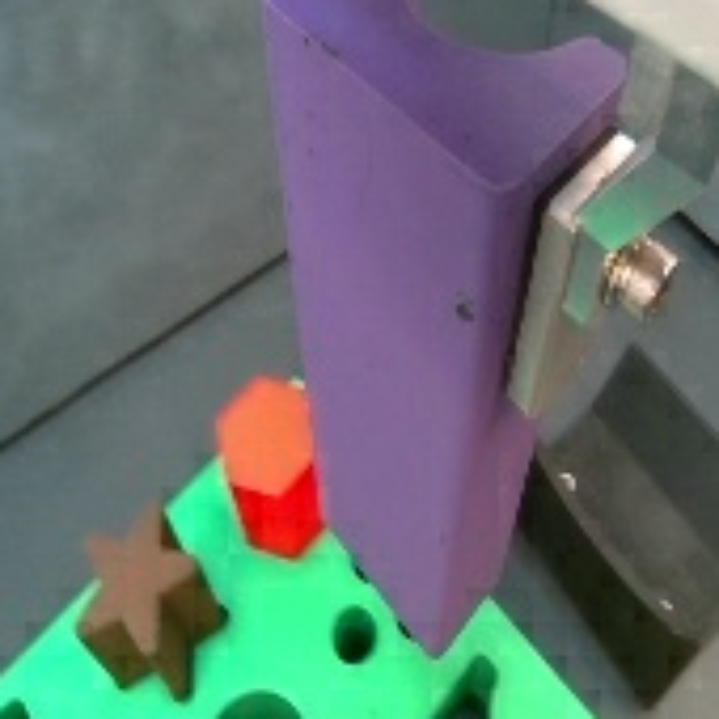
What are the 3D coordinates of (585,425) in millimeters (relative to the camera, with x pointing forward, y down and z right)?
(410, 31, 142)

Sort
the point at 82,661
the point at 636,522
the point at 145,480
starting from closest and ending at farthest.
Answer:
the point at 82,661 < the point at 636,522 < the point at 145,480

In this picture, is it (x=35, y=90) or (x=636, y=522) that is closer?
(x=636, y=522)

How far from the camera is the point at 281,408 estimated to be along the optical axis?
1.040ft

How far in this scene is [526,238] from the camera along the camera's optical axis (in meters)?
0.114

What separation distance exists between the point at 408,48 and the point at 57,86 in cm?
38.0

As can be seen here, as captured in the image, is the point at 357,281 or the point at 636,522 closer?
the point at 357,281

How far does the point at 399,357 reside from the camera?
5.88 inches

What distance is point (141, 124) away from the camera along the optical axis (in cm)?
45.2

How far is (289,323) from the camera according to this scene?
1.550ft

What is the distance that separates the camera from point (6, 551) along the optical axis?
0.404 m

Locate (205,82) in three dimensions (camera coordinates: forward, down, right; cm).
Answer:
(46.5, -14.3, -10.6)

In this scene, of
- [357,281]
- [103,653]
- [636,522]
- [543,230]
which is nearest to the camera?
[543,230]

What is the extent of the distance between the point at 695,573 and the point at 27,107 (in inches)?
17.88

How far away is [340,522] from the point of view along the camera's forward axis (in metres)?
0.226

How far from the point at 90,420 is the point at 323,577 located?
0.204 metres

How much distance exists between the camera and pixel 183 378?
0.456m

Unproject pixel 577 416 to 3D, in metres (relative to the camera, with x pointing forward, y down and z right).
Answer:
(0.421, 0.028, 0.141)

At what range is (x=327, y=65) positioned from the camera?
0.405 ft

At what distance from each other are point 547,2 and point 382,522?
0.475 metres

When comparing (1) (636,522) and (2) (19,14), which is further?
(2) (19,14)

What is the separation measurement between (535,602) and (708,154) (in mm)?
304

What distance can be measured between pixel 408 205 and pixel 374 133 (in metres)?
0.011
